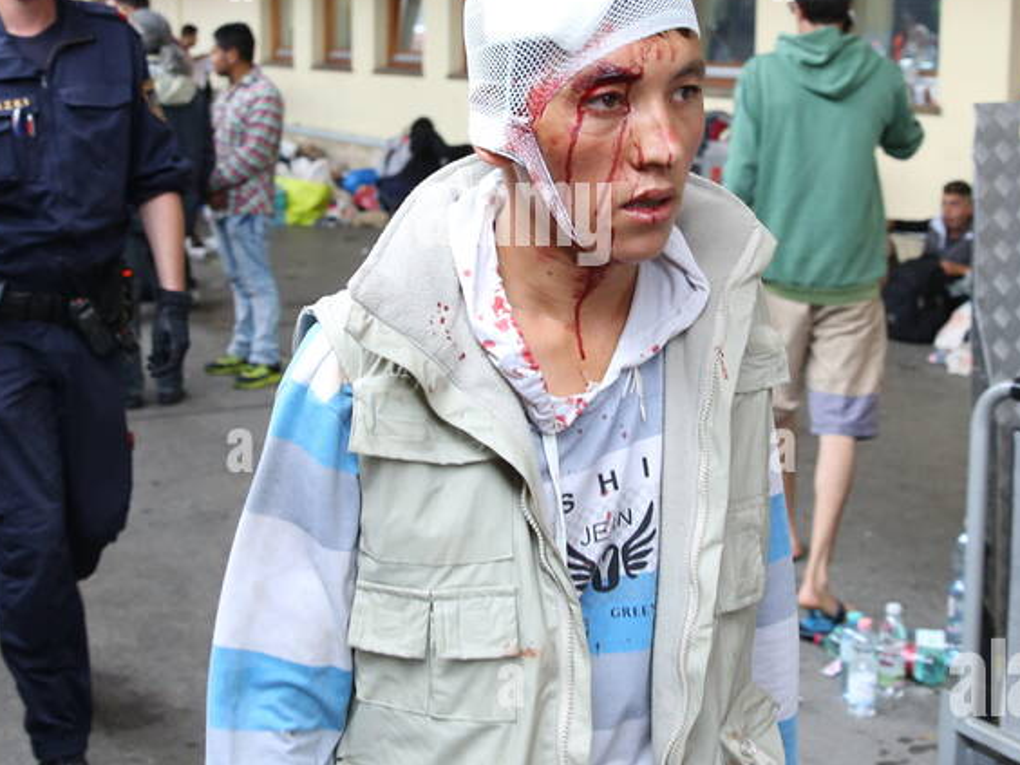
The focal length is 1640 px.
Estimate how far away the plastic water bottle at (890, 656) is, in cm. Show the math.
Endpoints: (894, 601), (890, 700)
True size ≈ 29.4 cm
Size in the image = sqrt((894 - 890)^2 + (700 - 601)^2) = 99 px
Distance = focal length * true size / size in the image = 1640 * 29.4 / 99 = 487.0 cm
